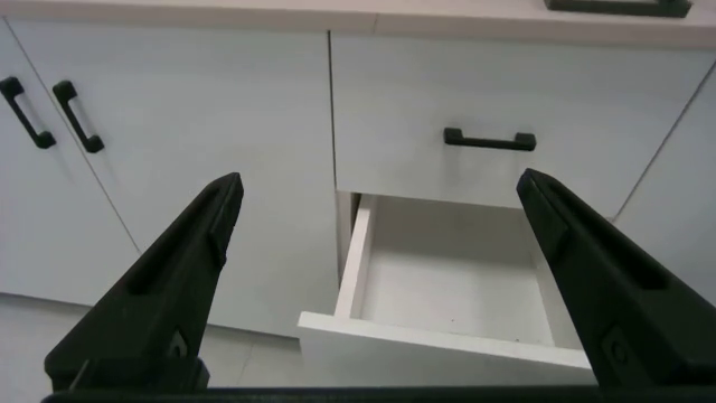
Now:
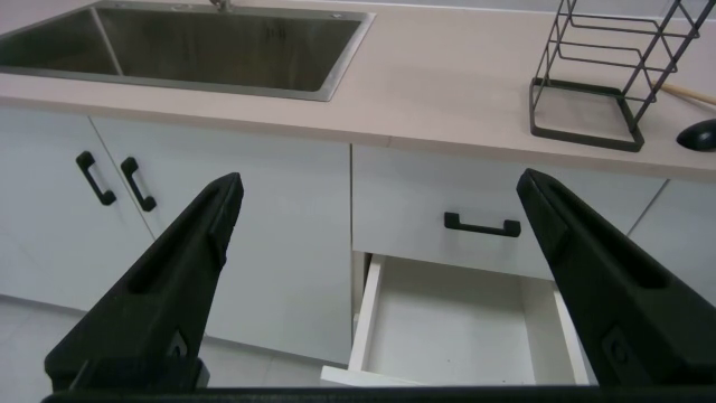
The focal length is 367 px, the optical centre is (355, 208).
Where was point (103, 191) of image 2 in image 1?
[38, 132]
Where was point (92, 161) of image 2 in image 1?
[20, 90]
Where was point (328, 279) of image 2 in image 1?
[310, 232]
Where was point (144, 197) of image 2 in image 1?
[89, 136]
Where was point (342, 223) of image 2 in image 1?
[323, 152]
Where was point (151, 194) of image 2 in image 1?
[96, 131]
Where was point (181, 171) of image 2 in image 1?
[128, 94]
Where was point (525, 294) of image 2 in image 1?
[535, 248]
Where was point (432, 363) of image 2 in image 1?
[434, 325]
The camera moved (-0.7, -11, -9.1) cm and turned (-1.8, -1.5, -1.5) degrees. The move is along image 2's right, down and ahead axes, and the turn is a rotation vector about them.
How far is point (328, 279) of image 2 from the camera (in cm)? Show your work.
In image 1: (310, 232)
Lens distortion: small
With the camera's turn undone = (310, 232) rotated by (1.8, 1.5, 1.5) degrees = (319, 219)
Disparity in y = 219 − 279 = -60 px
Pixels from centre = 219 − 208 = 11 px
Depth = (focal length × move down − pixels from centre × move ahead) ÷ disparity = (367 × (-11) − 11 × (-9.1)) ÷ (-60) = (-4037 − (-100.1)) ÷ (-60) = -3936.9 ÷ (-60) = 65.6 cm
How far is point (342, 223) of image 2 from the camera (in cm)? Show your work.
In image 1: (323, 152)
Lens distortion: small
With the camera's turn undone = (323, 152) rotated by (1.8, 1.5, 1.5) degrees = (334, 140)
Disparity in y = 140 − 223 = -83 px
Pixels from centre = 140 − 208 = -68 px
Depth = (focal length × move down − pixels from centre × move ahead) ÷ disparity = (367 × (-11) − (-68) × (-9.1)) ÷ (-83) = (-4037 − 618.8) ÷ (-83) = -4655.8 ÷ (-83) = 56.1 cm
